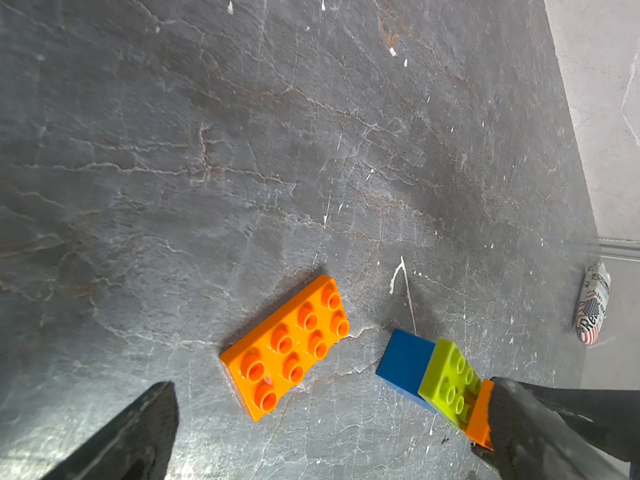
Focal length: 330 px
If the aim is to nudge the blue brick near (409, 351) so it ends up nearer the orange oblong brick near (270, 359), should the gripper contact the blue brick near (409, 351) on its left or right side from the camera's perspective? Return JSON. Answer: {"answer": "right"}
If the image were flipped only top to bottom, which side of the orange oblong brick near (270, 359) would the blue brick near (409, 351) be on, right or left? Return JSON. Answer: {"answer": "right"}
